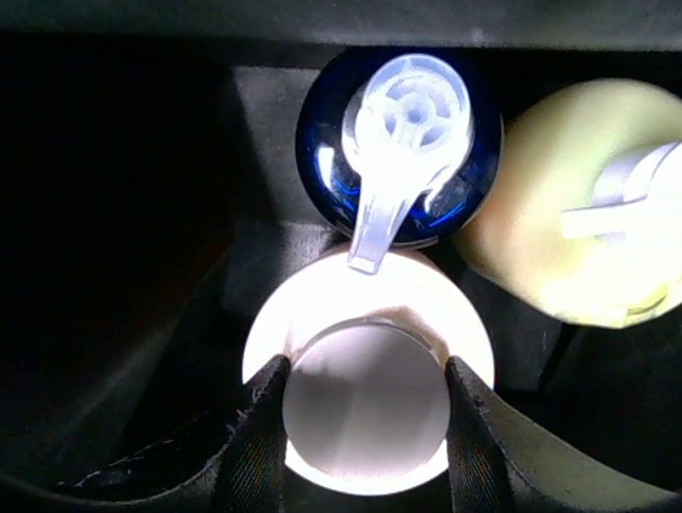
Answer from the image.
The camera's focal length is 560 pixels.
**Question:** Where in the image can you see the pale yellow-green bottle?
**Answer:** (x=569, y=211)

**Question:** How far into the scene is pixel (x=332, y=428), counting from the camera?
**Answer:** 13.1 cm

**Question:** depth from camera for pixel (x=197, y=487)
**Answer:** 7.0 cm

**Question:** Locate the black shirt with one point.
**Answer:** no black shirt in view

